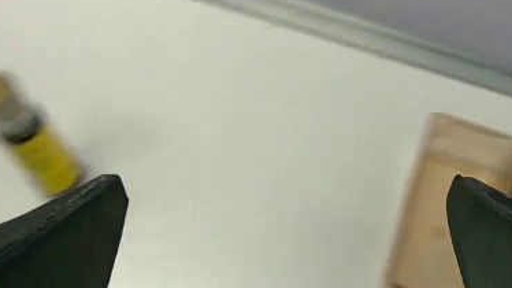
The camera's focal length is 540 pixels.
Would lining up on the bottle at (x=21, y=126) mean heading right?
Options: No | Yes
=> No
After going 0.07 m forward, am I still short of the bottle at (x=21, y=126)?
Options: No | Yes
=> Yes
